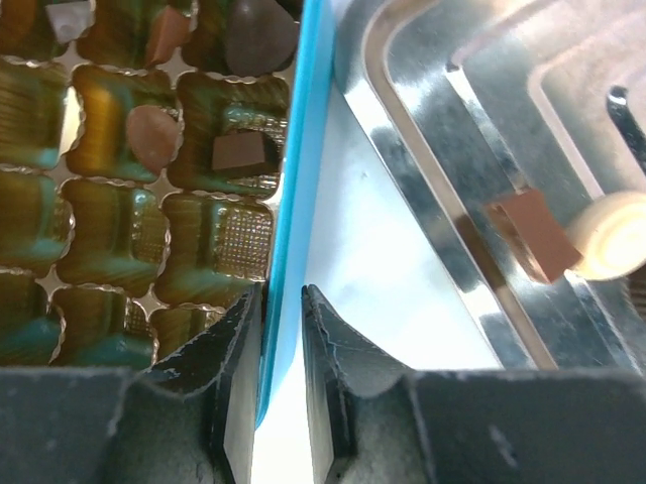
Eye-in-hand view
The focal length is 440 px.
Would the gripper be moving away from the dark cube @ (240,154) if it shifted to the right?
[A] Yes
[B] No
[A] Yes

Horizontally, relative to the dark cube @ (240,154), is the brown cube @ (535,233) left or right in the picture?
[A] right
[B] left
[A] right

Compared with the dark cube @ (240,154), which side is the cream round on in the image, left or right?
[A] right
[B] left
[A] right

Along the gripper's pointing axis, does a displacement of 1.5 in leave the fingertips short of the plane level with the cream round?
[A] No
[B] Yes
[A] No

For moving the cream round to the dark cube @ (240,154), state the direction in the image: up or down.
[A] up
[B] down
[A] up

